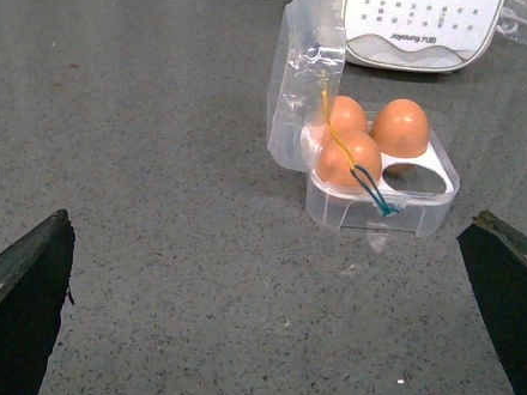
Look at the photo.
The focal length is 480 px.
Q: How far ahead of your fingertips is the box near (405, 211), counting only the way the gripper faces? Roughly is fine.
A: 0.17 m
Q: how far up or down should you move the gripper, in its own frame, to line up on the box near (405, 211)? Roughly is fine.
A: down: 0.13 m
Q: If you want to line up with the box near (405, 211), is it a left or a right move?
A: right
